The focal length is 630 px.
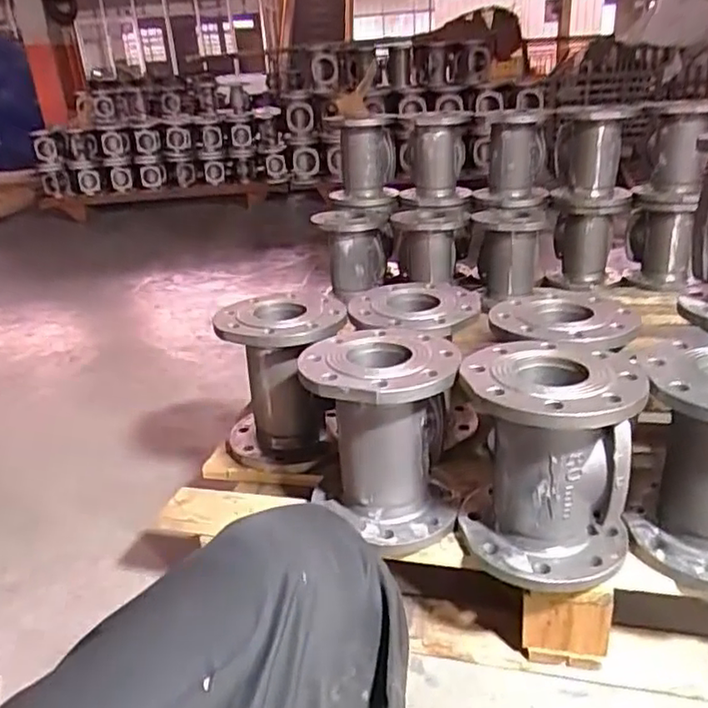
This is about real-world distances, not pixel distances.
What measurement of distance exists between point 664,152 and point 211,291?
60.35 inches

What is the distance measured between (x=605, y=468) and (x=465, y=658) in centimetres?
31.5

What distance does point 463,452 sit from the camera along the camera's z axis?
935 mm

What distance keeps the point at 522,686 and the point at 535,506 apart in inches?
9.99

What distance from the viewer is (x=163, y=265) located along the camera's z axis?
279.8 centimetres

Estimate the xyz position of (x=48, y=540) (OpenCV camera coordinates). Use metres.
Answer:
(-0.544, 0.332, 1.118)

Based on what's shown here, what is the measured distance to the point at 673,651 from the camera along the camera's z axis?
781 mm

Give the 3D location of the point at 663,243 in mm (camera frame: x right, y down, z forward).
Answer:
(765, -273, 1552)

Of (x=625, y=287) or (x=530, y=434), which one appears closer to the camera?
(x=530, y=434)

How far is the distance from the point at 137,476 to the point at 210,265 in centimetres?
142.9

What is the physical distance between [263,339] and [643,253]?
1229 millimetres

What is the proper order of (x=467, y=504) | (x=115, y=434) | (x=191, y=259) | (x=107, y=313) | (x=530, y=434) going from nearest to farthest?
(x=530, y=434) → (x=467, y=504) → (x=115, y=434) → (x=107, y=313) → (x=191, y=259)

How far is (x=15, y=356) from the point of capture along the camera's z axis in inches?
70.35

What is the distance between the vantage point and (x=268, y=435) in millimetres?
955

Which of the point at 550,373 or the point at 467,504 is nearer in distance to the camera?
the point at 550,373

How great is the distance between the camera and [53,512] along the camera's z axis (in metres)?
1.214

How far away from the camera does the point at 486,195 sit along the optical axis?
1.552m

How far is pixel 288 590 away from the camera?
12.26 inches

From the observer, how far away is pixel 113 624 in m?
0.332

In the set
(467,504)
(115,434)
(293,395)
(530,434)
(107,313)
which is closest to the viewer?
(530,434)

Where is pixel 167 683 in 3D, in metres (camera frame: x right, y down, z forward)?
(-0.088, 0.155, 0.296)

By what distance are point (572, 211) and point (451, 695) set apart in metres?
1.124
